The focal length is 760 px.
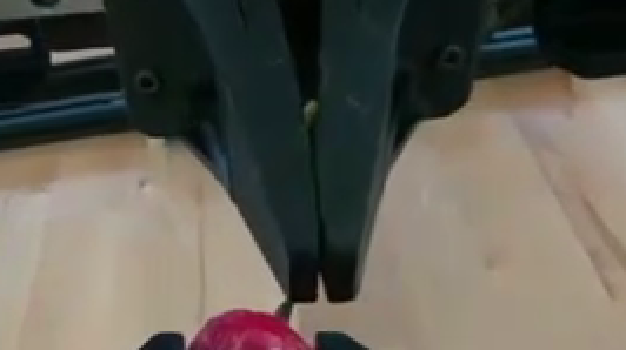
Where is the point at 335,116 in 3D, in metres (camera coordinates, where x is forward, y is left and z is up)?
(0.130, -0.003, 0.010)

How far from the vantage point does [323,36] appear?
0.443 ft

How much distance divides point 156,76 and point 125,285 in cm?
25.4

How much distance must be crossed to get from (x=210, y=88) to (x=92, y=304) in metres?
0.256

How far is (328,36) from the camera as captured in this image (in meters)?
0.135

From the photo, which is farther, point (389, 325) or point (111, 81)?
point (111, 81)

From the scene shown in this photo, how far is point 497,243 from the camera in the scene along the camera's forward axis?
0.398 meters

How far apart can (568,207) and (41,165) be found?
1.022ft

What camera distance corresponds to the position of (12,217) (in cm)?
43.7

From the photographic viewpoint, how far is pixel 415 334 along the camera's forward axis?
35.4cm

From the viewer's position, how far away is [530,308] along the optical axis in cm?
36.2

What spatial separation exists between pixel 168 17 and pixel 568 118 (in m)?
0.368

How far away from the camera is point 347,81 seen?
0.131 meters

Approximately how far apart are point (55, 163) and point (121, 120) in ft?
0.169

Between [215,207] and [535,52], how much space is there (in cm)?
22.6

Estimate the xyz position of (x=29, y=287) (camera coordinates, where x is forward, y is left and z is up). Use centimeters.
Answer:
(38.9, 15.3, -6.1)

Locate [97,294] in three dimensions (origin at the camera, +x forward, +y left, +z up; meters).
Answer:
(0.383, 0.113, -0.063)

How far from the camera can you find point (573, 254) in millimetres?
387

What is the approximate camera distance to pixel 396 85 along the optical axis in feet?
0.458
